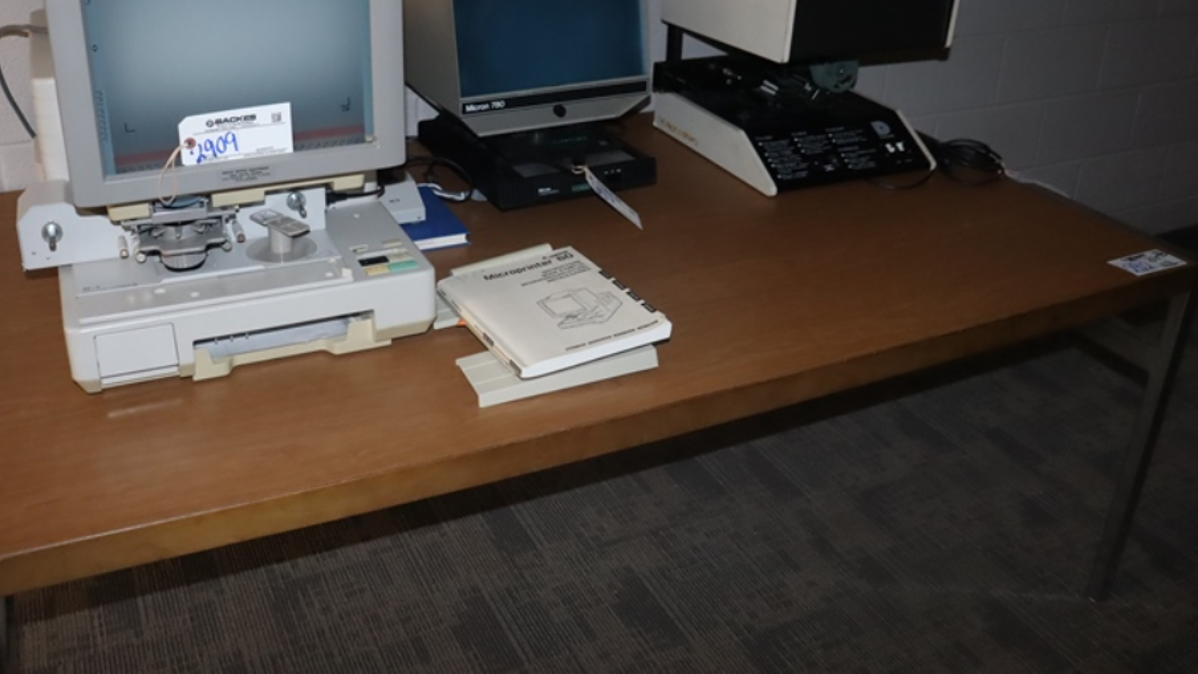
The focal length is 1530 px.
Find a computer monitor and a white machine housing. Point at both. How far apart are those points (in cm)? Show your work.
Computer monitor: at (222, 24), depth ≈ 160.4 cm
White machine housing: at (224, 291), depth ≈ 162.9 cm
Offset in the image plane ≈ 28.1 cm
Depth offset = 162.9 − 160.4 = 2.5 cm
Distance = √(offset in the image plane² + depth offset²) = √(28.1² + 2.5²) = 28.2 cm
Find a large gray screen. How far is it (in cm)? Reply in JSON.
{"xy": [224, 19], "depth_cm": 160.3}
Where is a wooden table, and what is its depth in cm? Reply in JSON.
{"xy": [421, 406], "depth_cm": 163.2}
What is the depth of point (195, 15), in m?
1.59
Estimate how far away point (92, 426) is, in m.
1.58
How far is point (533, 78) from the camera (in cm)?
214.7
